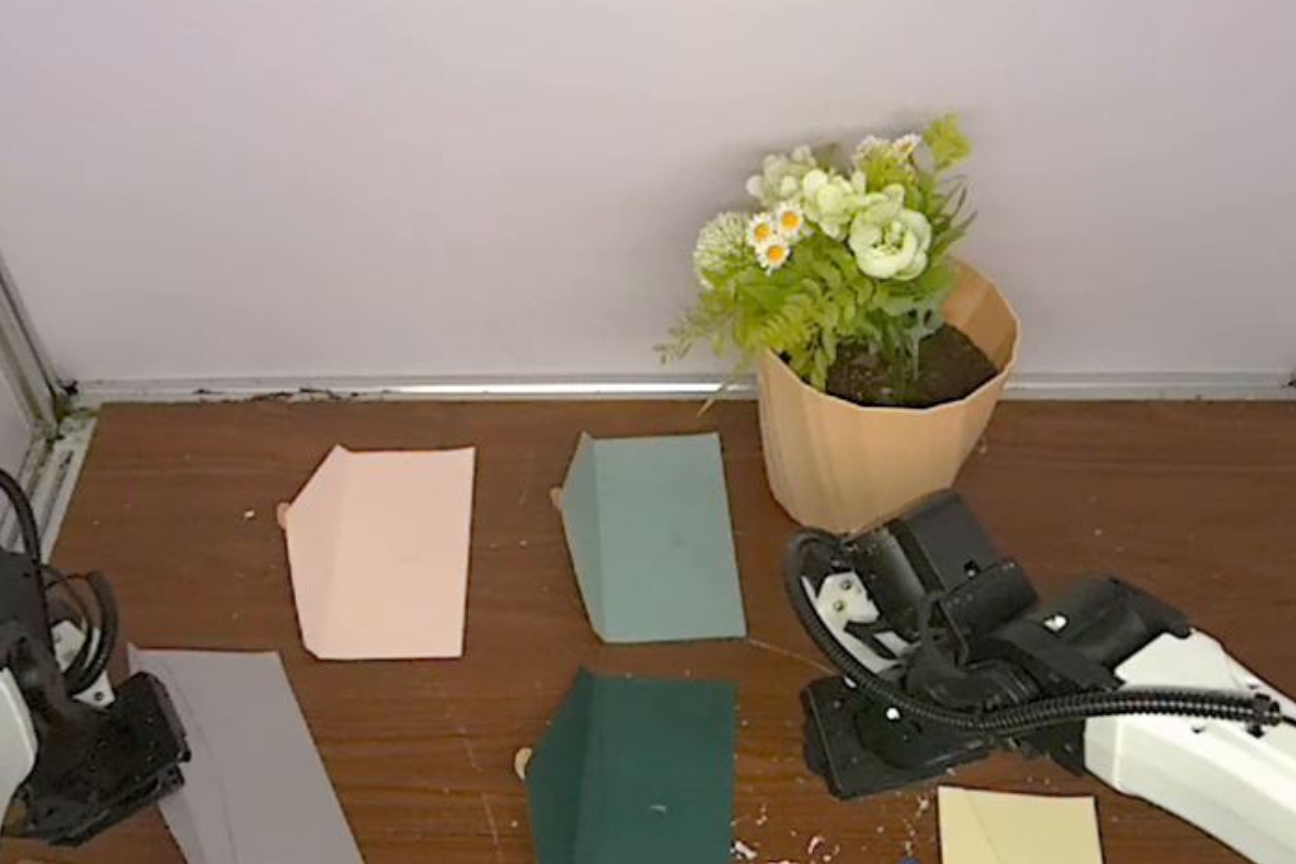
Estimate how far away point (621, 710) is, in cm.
102.9
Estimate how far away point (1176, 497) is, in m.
1.168
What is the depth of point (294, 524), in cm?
110.3
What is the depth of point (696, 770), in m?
0.998
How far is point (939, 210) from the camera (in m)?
0.970
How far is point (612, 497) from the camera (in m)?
1.156
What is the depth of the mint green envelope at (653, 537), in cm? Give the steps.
Edge pixels: (571, 537), (735, 537)
Physical span ≈ 13.8 cm
Span in the image = 735 - 571 = 164 px
Focal length ≈ 1350 px
Depth = focal length × physical span / span in the image = 1350 × 13.8 / 164 = 113.6 cm
